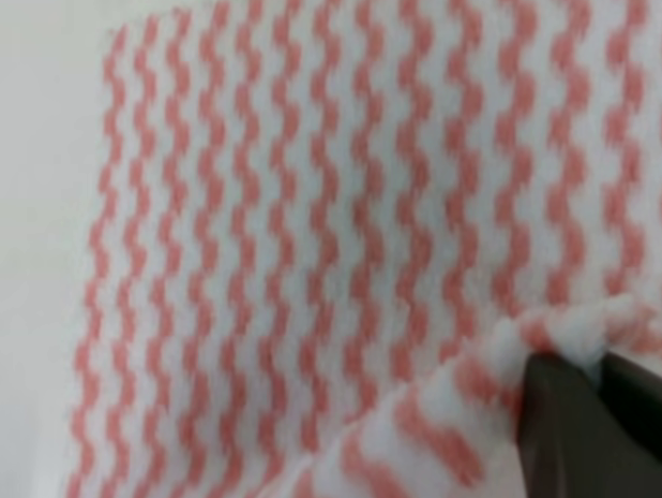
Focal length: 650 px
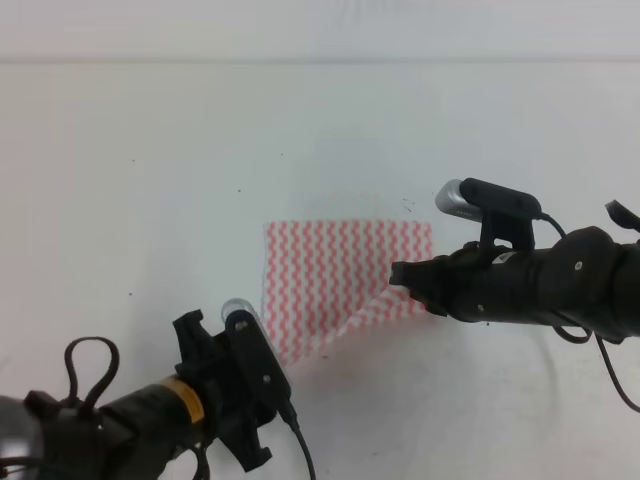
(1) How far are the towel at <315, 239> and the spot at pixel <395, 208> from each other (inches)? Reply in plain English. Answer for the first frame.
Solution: My estimate is 1.0 inches.
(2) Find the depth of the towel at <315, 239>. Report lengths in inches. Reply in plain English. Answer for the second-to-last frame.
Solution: I'd say 7.5 inches.
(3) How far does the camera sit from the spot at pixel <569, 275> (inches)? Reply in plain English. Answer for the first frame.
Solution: It's 5.9 inches away.
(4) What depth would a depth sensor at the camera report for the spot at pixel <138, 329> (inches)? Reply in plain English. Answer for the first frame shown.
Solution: About 8.1 inches.
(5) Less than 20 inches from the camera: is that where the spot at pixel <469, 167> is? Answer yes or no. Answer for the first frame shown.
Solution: Yes.
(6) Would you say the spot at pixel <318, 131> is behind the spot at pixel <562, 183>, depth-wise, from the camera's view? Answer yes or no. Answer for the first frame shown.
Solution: Yes.
